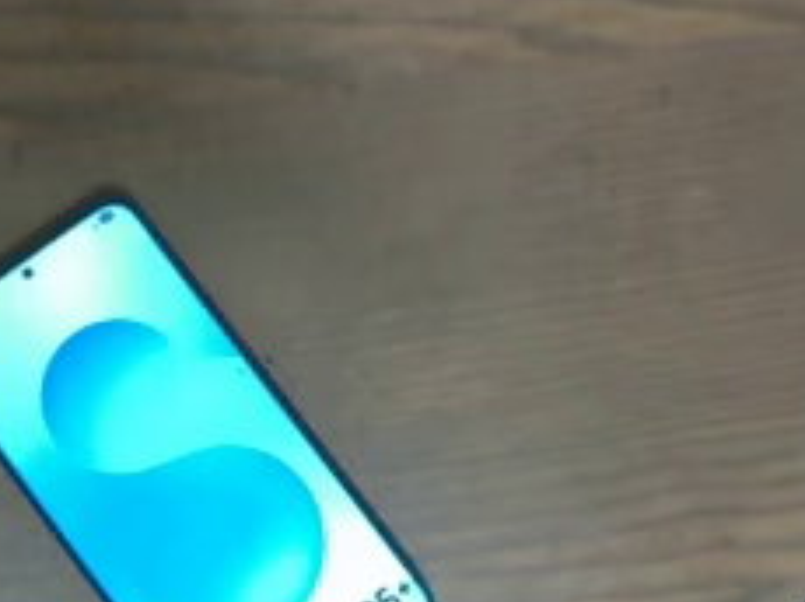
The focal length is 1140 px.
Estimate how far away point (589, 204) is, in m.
0.372
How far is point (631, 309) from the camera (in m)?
0.366
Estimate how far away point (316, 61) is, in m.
0.369
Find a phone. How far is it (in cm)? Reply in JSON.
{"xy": [253, 575], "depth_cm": 31.9}
